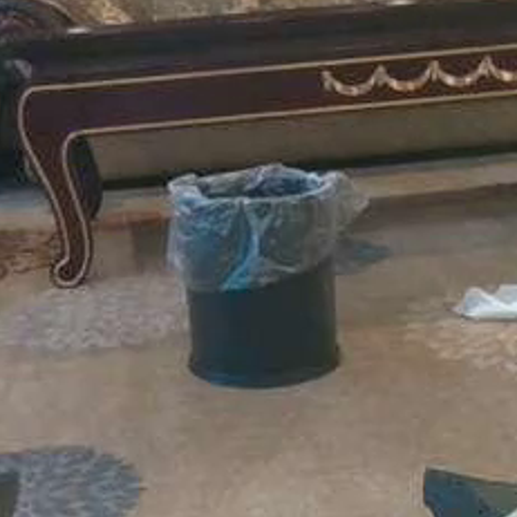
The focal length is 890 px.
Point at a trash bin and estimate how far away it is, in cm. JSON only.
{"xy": [256, 231], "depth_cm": 116.2}
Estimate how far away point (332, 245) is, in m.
1.218
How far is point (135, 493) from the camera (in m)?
0.969
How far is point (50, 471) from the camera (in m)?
1.041
